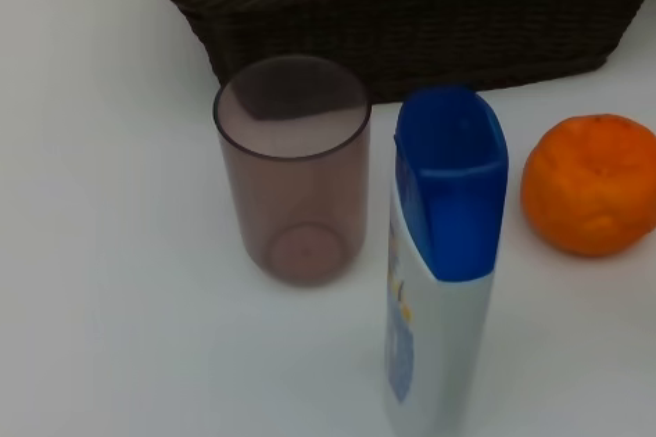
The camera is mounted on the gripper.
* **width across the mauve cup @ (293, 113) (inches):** 2.5
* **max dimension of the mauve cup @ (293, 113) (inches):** 4.4
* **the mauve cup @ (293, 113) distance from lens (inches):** 16.0
